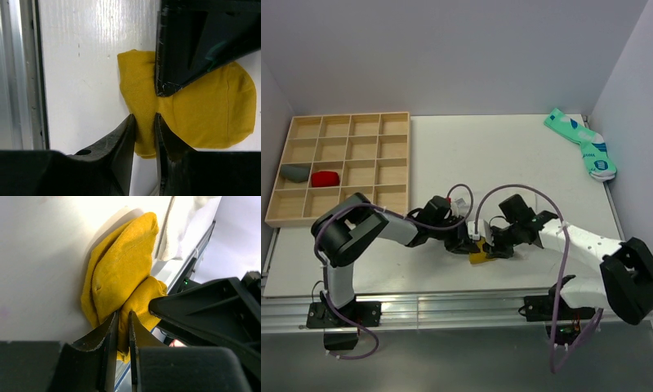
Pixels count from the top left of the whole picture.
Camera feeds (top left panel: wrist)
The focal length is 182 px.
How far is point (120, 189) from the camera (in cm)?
9.3
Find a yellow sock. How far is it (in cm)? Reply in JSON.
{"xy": [208, 106], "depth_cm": 16.5}
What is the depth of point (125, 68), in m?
0.148
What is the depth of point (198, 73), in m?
0.129
